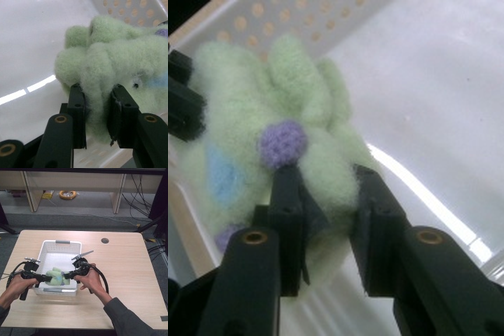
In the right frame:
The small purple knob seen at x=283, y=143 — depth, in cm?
9.1
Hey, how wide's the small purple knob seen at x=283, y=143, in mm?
14
